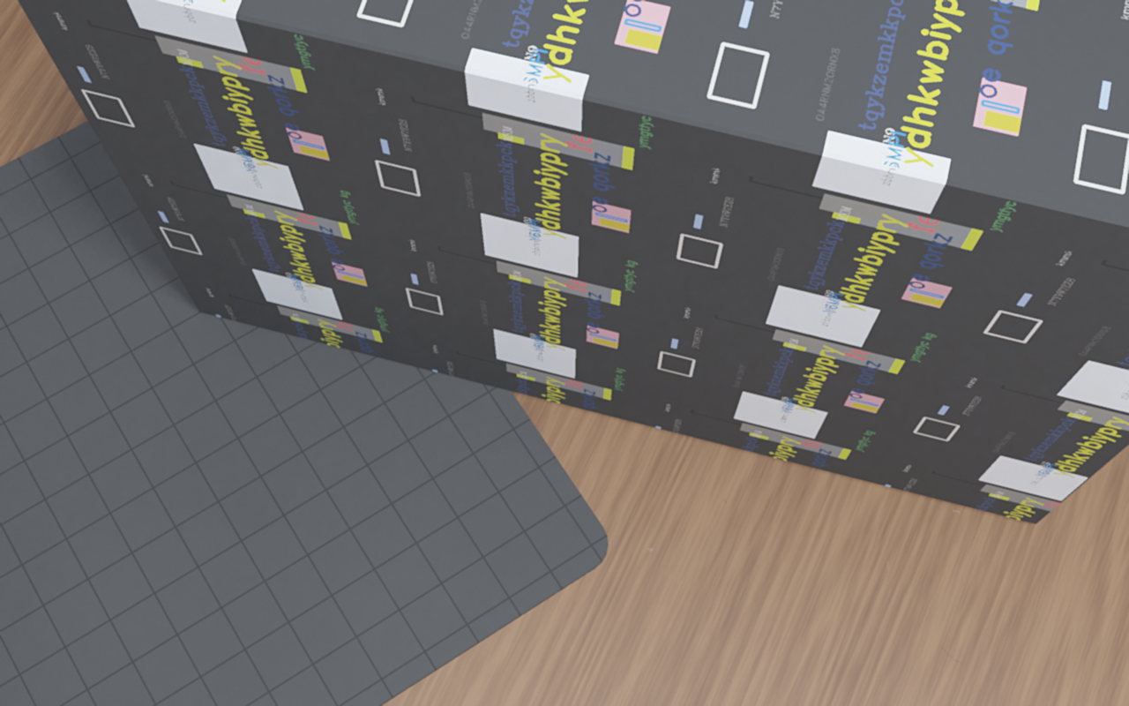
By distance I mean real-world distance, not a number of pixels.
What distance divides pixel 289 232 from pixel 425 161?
78mm

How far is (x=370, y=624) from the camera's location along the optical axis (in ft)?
1.535

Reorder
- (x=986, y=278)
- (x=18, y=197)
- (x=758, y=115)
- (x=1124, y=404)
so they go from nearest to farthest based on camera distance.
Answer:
1. (x=758, y=115)
2. (x=986, y=278)
3. (x=1124, y=404)
4. (x=18, y=197)

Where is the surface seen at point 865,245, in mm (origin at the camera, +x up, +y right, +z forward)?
(25, 69, 337)

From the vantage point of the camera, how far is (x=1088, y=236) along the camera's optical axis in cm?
30.8

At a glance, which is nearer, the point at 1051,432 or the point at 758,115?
the point at 758,115

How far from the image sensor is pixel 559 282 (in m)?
0.402

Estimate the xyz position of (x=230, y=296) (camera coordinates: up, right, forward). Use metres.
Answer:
(0.018, -0.110, 0.484)

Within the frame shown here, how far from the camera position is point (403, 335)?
0.474 m

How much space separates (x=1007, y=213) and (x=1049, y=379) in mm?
83

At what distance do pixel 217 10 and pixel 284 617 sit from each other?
0.717ft

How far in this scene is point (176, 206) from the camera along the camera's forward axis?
1.392ft

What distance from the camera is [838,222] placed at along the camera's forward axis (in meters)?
0.331

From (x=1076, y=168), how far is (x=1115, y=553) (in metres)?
0.215

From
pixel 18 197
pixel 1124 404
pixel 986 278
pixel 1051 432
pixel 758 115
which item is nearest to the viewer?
pixel 758 115

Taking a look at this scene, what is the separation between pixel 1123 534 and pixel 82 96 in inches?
13.63

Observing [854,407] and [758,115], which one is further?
[854,407]

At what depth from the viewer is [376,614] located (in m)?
0.469

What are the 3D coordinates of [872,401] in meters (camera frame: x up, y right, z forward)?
(-0.014, 0.088, 0.421)

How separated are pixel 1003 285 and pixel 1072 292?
0.015m

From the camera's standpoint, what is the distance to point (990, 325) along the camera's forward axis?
357mm

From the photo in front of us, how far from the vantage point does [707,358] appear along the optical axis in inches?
16.70

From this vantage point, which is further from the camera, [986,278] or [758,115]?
[986,278]
